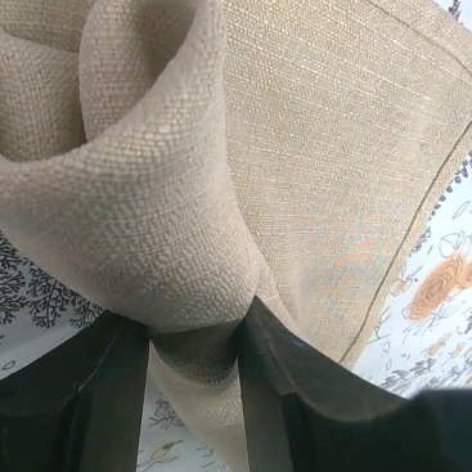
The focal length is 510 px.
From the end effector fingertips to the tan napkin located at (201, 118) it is 73 mm.
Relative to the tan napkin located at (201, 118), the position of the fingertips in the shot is lower.
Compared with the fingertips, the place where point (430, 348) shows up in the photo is lower.
